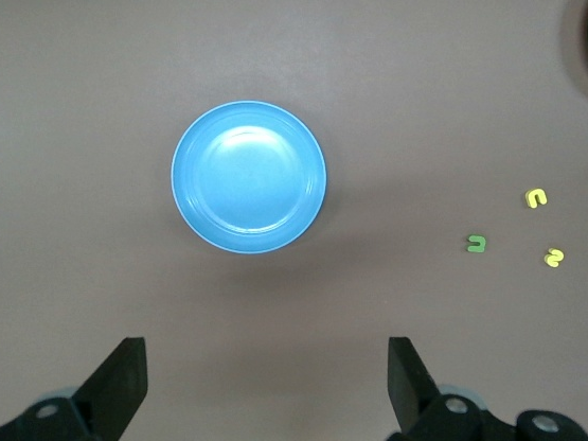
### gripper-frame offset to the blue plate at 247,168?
left 0.053 meters, then up 0.059 meters, then forward 0.386 meters

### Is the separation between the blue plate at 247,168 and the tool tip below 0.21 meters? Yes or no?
no

